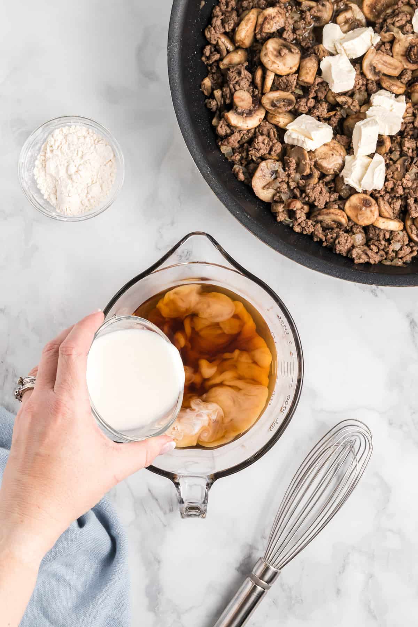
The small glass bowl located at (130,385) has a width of 8.4 centimetres.
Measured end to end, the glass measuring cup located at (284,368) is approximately 20.4 centimetres.
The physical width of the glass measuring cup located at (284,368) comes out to 14.4 centimetres.
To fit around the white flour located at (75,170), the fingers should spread 6.2 centimetres.
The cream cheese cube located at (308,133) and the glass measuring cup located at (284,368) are 17.0 centimetres apart.
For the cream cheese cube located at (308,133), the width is 2.5 centimetres.
